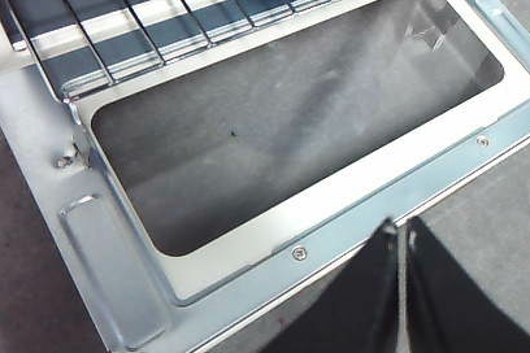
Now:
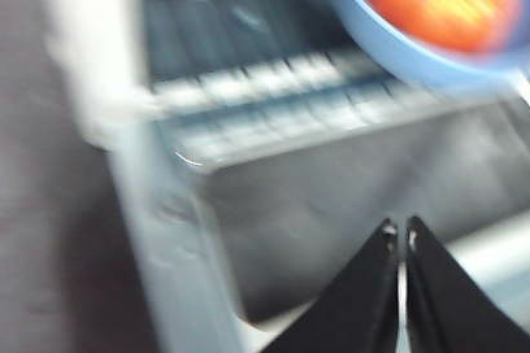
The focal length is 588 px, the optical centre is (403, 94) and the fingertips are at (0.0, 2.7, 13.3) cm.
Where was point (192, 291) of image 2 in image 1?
[104, 234]
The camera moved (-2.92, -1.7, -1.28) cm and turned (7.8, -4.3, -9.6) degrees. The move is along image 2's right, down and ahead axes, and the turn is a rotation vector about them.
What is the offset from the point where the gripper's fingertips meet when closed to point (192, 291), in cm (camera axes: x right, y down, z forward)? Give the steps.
Match in image 1: (104, 234)
Lens distortion: small
Corrected for the turn = (104, 234) rotated by (-7.8, 4.3, 9.6) degrees = (122, 265)
Parallax in x = 122 - 192 = -70 px
Pixels from centre = 122 - 403 = -281 px
Depth = (focal length · move right - pixels from centre · move ahead) / parallax = (588 · (-2.92) - (-281) · (-1.28)) / (-70) = (-1716.96 - 359.68) / (-70) = -2076.64 / (-70) = 29.7 cm
Right of the camera = (x - centre x) · depth / focal length = (192 - 403) · 29.7 / 588 = -10.7 cm
Down from the camera = (y - centre y) · depth / focal length = (291 - 94) · 29.7 / 588 = 10.0 cm
Offset = (right, down, depth) - fingertips = (-10.7, 10.0, 29.7) - (0.0, 2.7, 13.3) = (-10.7, 7.3, 16.4) cm
If I closed now, would that point be between the fingertips? no
